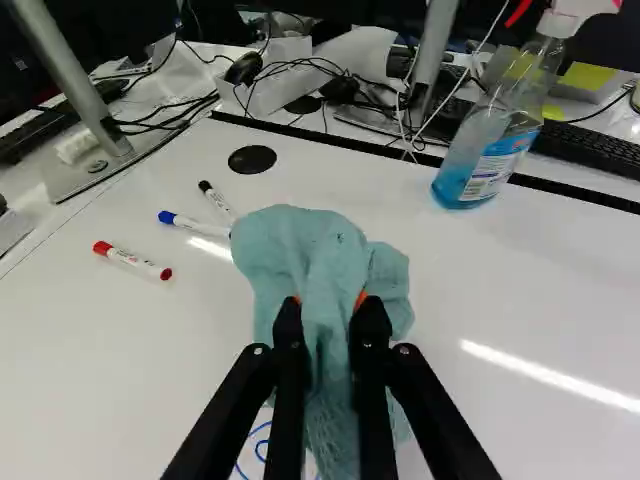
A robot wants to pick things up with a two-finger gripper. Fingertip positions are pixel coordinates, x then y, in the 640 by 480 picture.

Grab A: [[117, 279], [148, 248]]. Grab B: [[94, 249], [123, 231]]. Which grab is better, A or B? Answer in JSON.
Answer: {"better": "A", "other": "slips"}

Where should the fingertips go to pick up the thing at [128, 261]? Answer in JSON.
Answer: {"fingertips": [[122, 273], [142, 252]]}

